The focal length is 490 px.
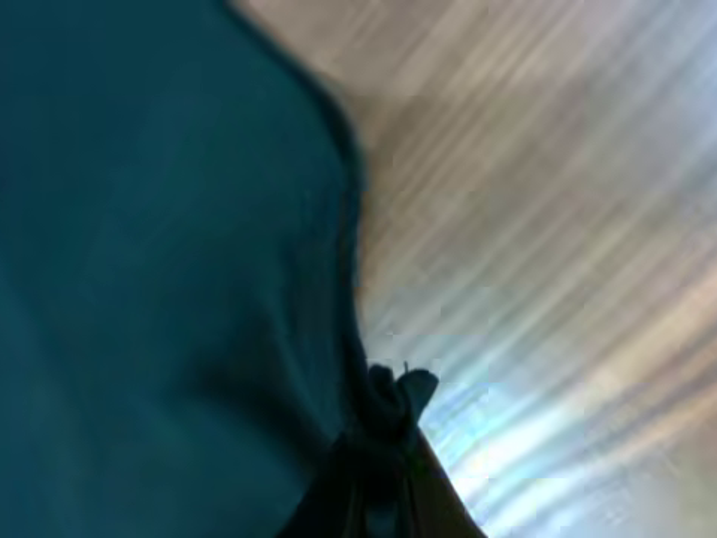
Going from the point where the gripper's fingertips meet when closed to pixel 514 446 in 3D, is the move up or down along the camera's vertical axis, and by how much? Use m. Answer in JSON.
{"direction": "down", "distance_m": 0.030}

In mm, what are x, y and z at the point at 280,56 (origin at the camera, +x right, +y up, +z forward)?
(-22, 61, 140)

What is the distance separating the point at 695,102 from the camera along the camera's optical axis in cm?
12.4

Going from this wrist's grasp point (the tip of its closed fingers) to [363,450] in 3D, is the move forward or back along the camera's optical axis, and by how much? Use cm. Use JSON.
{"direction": "back", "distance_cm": 1.7}

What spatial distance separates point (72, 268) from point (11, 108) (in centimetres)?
5.3

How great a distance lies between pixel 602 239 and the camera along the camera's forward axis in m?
0.14

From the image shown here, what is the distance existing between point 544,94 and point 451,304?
0.226ft

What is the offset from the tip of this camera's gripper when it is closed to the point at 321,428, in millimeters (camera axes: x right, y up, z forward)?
(-19, -22, 80)

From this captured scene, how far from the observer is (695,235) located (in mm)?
136

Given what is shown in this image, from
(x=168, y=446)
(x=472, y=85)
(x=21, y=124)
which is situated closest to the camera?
(x=472, y=85)

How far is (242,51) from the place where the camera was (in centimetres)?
13.9

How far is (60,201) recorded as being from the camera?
163 millimetres

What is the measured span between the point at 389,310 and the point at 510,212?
51 millimetres

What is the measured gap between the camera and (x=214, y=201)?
15.4 cm

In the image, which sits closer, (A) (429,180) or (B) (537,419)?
(A) (429,180)

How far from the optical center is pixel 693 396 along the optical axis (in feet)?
0.50

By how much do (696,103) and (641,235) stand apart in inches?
1.51

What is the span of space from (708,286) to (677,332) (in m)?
0.02

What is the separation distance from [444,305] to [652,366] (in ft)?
0.23

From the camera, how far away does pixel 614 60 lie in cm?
12.5

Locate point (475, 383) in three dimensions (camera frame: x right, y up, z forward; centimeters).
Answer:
(4.1, -4.0, 16.7)

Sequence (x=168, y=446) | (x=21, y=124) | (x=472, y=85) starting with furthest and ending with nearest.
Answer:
(x=168, y=446), (x=21, y=124), (x=472, y=85)

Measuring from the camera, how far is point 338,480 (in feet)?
0.22

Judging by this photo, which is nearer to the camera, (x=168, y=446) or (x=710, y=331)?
(x=710, y=331)

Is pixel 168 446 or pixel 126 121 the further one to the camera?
pixel 168 446

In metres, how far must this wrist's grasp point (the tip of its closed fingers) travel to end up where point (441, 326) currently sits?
0.07

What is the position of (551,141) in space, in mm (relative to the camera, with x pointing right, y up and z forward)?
(55, 37, 135)
